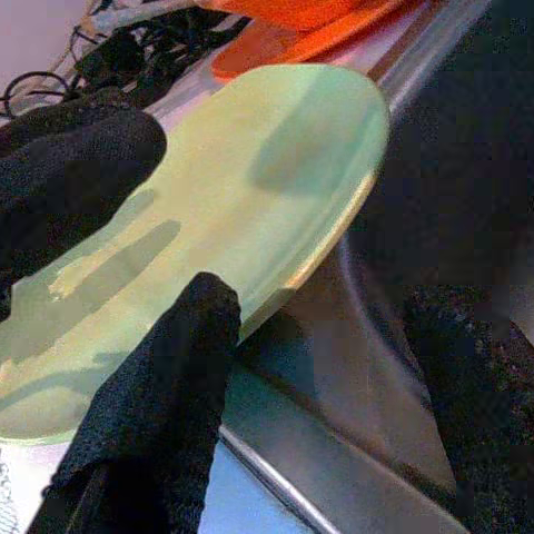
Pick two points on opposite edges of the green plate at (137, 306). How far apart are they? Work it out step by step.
Real size ≈ 18.5 cm
Opposite edges: (3, 440), (367, 78)
Size in the image = √((367 − 3)² + (440 − 78)²) = 513 px
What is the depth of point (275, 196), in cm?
17.8
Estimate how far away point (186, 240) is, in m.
0.19
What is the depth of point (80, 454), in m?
0.06
